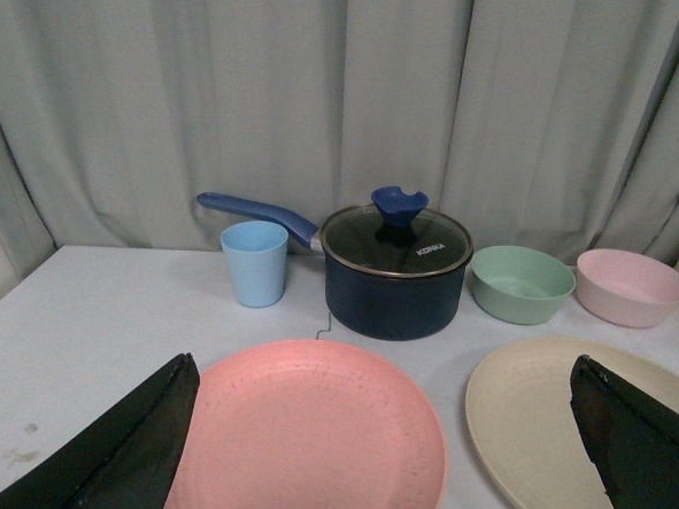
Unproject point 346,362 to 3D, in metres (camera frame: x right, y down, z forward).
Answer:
(0.007, 0.106, 0.448)

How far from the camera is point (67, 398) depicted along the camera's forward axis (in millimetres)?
426

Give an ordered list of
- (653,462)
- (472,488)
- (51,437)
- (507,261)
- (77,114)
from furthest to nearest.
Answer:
(507,261) → (77,114) → (51,437) → (472,488) → (653,462)

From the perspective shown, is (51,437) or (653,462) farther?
(51,437)

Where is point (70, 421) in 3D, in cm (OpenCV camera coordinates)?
(-24.1, 14.9, 40.2)

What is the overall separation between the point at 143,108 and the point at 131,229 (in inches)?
7.67

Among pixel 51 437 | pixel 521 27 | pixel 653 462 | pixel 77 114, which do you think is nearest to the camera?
pixel 653 462

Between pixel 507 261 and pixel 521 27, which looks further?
pixel 507 261

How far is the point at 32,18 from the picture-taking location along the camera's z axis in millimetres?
480

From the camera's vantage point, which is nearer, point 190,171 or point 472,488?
point 472,488

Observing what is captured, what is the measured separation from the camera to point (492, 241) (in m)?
0.627

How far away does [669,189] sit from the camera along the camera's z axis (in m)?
0.570

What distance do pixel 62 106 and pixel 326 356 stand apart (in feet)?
1.397

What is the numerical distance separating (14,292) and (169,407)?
615 mm

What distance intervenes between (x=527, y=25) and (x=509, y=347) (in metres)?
0.327

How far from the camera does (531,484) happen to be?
1.152ft

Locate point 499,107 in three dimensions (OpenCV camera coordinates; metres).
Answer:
(0.178, -0.164, 0.515)

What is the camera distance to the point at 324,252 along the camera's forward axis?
51.2 centimetres

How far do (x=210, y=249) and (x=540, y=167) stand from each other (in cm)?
45.5

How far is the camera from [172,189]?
58.3 cm

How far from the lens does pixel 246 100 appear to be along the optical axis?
20.36 inches

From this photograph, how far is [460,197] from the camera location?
0.584 m

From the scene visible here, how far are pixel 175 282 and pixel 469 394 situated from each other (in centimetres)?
39.1
